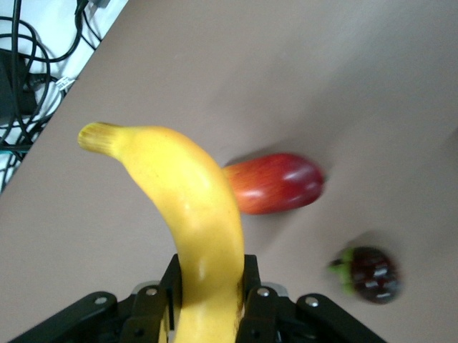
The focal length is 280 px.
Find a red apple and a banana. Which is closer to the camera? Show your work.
Red apple: at (275, 182), depth ~ 28.4 cm
Banana: at (188, 187), depth ~ 12.7 cm
Comparison: 12.7 < 28.4
Answer: banana
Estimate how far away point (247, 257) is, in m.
0.154
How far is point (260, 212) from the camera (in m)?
0.304
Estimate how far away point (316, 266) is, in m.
0.348
